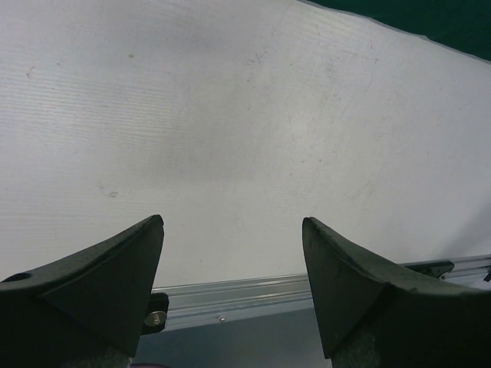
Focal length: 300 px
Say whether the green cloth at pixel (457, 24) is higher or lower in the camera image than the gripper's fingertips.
higher
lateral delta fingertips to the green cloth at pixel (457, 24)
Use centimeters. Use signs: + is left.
-20.9
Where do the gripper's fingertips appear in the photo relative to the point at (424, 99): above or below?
below
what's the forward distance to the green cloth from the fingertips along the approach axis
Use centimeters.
22.8
